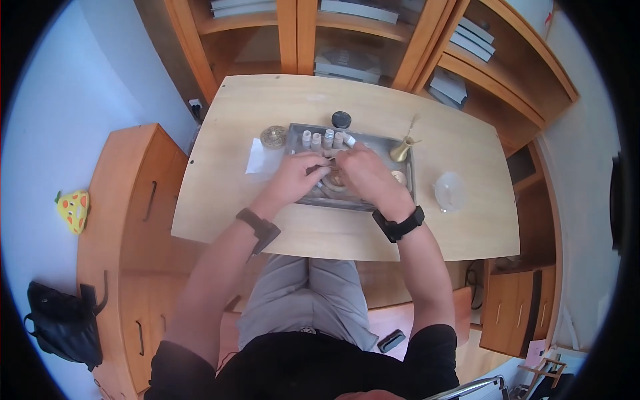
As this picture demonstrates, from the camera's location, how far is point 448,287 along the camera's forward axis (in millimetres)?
271

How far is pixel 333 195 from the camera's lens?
45.2 cm

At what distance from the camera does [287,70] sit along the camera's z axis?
57.4 cm

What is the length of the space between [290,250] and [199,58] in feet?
2.26

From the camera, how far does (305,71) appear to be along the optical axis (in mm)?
573

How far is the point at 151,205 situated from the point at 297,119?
0.67 meters

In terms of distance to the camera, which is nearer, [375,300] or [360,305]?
[360,305]

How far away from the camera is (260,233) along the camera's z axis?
0.35 meters

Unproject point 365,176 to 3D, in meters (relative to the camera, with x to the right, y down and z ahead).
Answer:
(0.084, -0.042, 0.319)

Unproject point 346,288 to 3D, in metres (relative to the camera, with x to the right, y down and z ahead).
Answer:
(0.096, 0.249, 0.554)

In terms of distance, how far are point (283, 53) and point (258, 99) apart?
7.04 inches

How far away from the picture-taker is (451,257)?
0.40 m

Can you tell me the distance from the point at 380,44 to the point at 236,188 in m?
0.83

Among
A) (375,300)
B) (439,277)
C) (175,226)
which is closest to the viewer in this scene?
(439,277)

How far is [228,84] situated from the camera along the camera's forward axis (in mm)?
536

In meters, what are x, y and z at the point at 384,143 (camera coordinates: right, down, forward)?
(0.185, -0.155, 0.495)

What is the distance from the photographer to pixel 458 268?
3.590ft

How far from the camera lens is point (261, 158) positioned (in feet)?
1.53

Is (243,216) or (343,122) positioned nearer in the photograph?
(243,216)

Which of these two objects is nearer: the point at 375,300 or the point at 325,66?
the point at 325,66

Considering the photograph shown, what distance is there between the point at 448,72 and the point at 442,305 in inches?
32.67

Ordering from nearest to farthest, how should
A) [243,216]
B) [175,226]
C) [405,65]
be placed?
[243,216] < [175,226] < [405,65]

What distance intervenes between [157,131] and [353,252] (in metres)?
0.84
